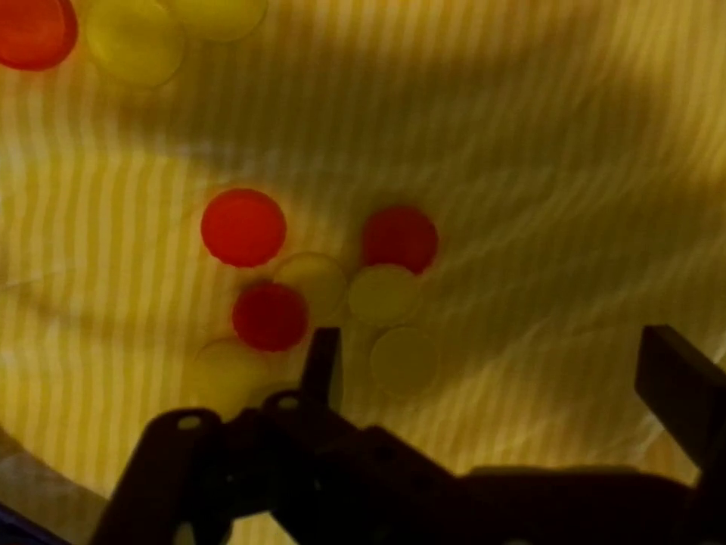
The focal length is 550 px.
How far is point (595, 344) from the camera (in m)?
0.25
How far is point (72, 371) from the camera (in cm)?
22.3
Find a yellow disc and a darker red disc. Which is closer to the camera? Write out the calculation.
Yellow disc: at (132, 31), depth ≈ 18.6 cm
Darker red disc: at (401, 241), depth ≈ 22.4 cm
Compare the depths: 18.6 < 22.4
Closer: yellow disc
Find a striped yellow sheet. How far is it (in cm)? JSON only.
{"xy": [603, 131], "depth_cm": 22.2}
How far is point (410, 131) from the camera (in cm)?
21.2
